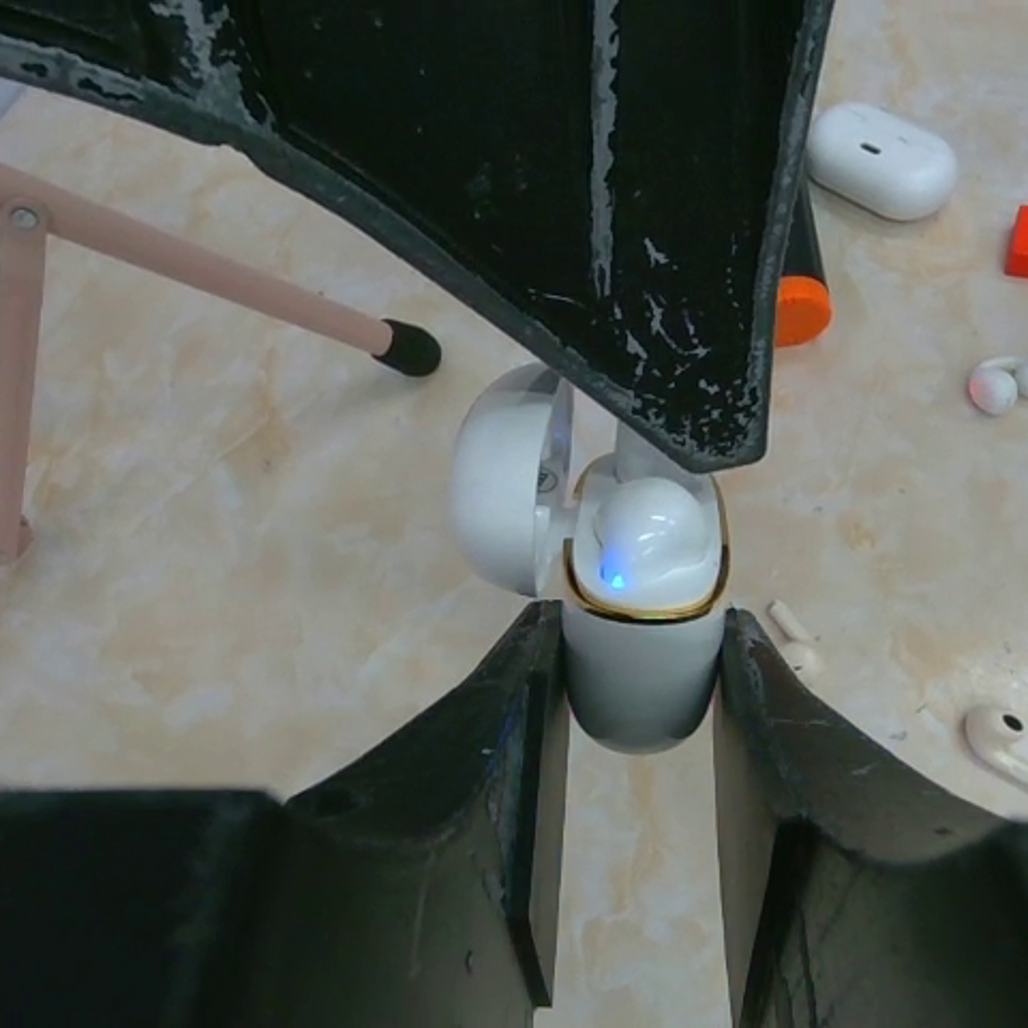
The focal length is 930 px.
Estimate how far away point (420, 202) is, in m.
0.103
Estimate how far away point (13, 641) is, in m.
0.354
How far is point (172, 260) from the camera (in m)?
0.286
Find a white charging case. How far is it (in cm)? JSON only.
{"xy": [879, 159], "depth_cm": 36.9}
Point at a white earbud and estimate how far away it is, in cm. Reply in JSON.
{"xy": [992, 727], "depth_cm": 27.8}
